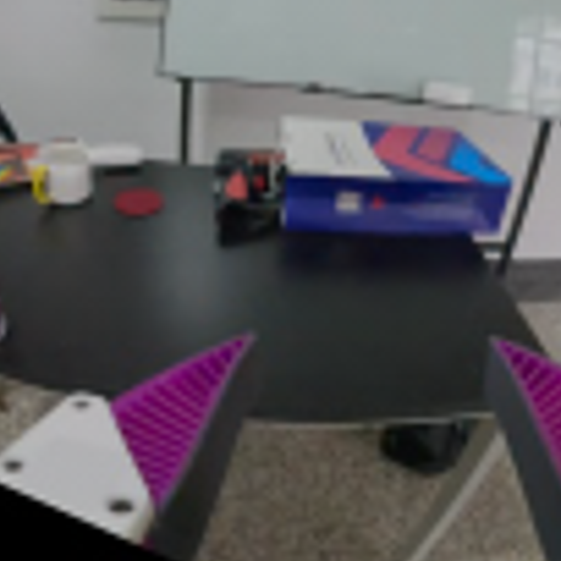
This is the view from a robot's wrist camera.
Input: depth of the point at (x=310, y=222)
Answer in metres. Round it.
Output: 0.81 metres
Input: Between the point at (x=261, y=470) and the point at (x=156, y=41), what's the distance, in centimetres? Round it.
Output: 140 centimetres
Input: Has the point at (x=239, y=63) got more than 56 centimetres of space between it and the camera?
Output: yes
